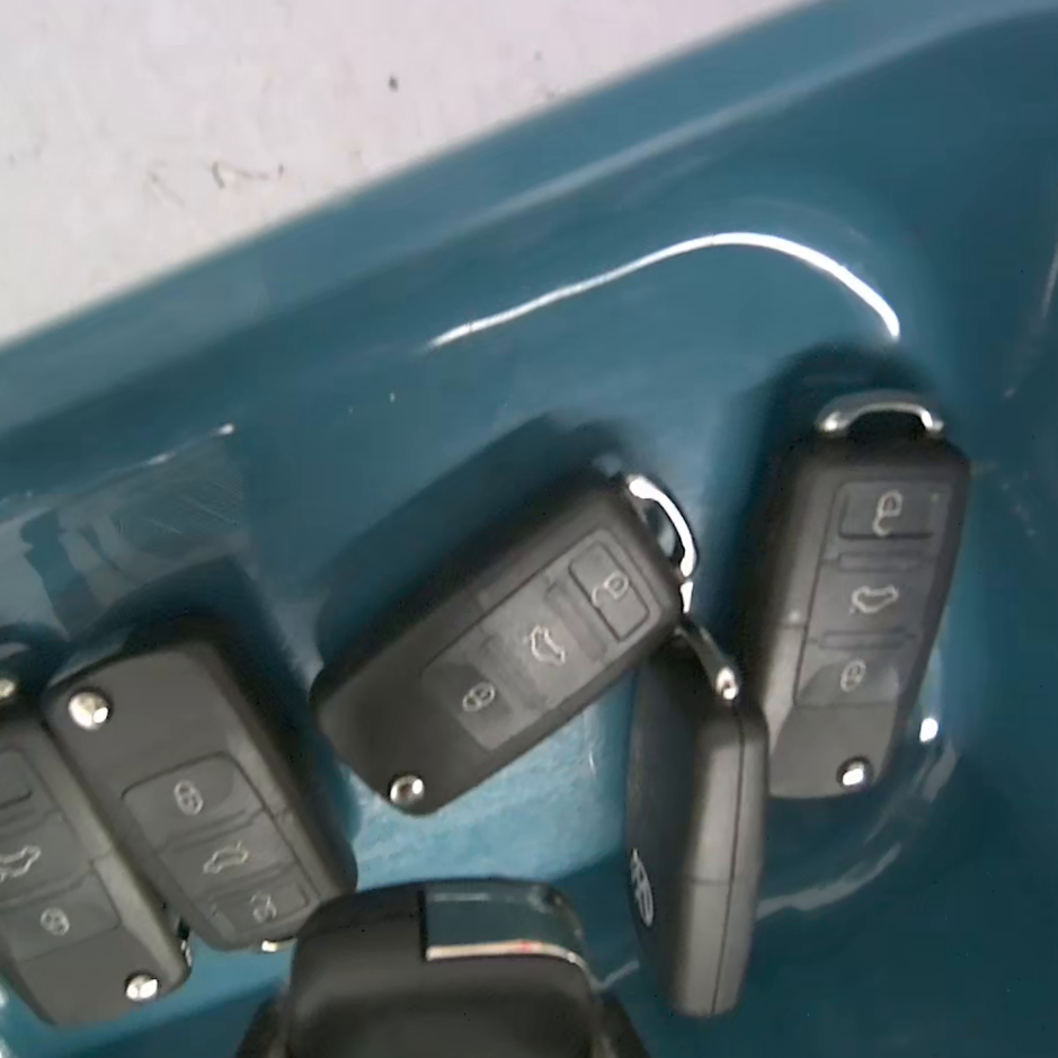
1. If the car key at pixel 63,914 were dragged vertically to the bottom of the photo, would the bottom-left quarter contain it?
yes
2. If the camera were pointing due south, would the car key at pixel 63,914 be west or east of the black flip key at pixel 868,505?
east
3. In a per-half count of items, which half's total, left or right, does the black flip key at pixel 868,505 add to?
right
